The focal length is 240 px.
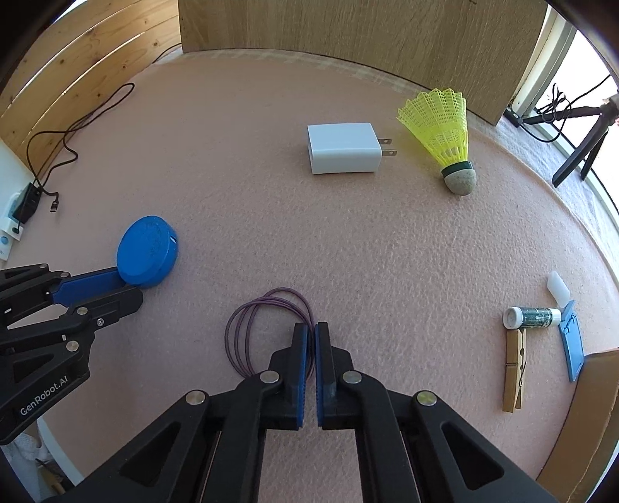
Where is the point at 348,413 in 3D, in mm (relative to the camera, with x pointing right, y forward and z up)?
(12, 65, -46)

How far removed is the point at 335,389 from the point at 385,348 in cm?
6.0

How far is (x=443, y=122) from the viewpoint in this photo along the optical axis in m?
0.130

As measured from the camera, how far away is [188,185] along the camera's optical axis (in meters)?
0.158

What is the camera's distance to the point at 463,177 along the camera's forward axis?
0.446ft

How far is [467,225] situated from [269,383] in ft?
0.544

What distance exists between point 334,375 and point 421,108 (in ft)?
0.595

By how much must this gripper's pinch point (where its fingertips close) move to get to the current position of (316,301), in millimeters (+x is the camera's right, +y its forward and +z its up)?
(2, 3, 18)

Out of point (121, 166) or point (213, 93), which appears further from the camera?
point (213, 93)

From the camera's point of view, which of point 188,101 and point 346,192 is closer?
point 346,192

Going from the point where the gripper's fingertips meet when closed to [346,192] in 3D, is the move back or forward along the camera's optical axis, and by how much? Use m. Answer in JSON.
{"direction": "forward", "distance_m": 0.025}

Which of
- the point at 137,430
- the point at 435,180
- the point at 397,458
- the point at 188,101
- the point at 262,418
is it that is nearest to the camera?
the point at 397,458

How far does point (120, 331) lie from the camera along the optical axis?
0.125 meters

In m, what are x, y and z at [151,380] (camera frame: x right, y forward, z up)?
(-0.102, 0.116, -0.072)

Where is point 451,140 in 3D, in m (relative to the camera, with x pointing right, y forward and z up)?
(0.103, 0.134, 0.093)

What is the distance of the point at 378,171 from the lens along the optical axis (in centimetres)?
16.0

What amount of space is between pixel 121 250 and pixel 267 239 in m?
0.106

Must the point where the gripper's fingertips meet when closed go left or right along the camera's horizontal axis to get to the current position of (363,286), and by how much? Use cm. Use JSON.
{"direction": "right", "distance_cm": 2.9}

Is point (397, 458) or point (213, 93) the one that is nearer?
point (397, 458)

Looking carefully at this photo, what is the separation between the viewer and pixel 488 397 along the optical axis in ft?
0.361

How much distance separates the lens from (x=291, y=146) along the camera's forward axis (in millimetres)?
168

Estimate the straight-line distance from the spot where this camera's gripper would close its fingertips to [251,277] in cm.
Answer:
4.8

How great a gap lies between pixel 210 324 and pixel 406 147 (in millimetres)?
197

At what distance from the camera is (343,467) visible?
102 mm

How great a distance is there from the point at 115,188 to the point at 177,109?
115 millimetres

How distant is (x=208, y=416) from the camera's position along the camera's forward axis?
6.0cm

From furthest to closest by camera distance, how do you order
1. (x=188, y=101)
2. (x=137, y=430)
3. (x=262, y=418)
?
(x=188, y=101) → (x=137, y=430) → (x=262, y=418)
